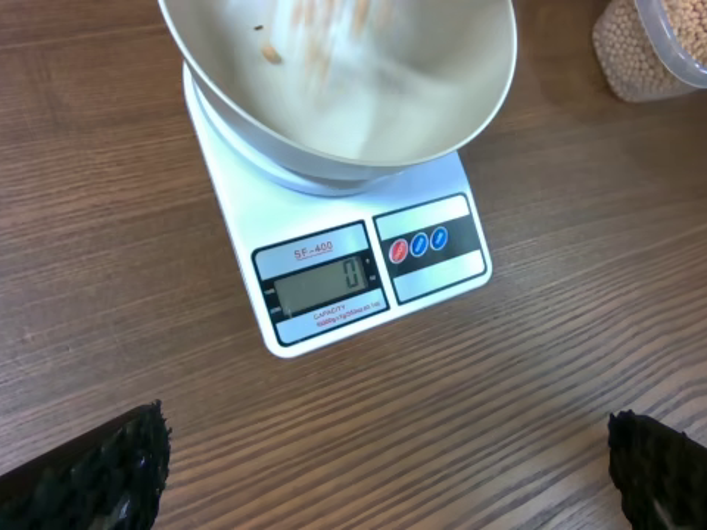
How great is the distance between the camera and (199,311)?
0.271 m

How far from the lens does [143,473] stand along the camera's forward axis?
3.59 inches

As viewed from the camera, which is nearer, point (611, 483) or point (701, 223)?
point (611, 483)

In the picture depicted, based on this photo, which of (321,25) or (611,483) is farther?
(611,483)

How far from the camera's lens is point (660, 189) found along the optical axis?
15.00 inches

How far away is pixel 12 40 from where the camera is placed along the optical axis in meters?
0.272

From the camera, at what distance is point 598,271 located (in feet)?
1.140

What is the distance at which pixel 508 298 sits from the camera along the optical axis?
12.71 inches

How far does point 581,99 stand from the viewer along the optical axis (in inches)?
14.76

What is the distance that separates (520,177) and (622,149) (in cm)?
11.0

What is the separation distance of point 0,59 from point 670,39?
412 mm

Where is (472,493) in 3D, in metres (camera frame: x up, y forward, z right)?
(-0.143, 0.291, 0.074)

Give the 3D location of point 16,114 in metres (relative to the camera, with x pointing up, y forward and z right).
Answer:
(0.079, 0.266, -0.175)

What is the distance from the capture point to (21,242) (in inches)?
10.06

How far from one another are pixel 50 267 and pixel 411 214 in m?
0.194

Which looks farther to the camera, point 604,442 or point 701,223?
point 701,223

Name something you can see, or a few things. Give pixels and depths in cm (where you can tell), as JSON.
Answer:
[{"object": "clear tub", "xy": [632, 72]}, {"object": "scale", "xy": [296, 337], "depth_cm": 26.6}]

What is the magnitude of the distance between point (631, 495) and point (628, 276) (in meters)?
0.314
